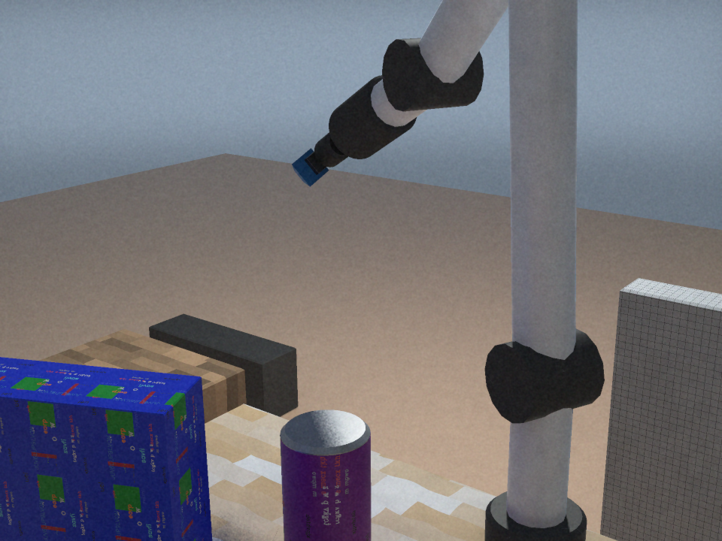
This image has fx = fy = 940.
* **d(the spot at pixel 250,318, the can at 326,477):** 9.6 feet
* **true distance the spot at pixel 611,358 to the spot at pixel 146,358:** 5.9 feet
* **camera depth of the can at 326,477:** 2.4 feet
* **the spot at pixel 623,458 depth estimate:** 6.1 feet
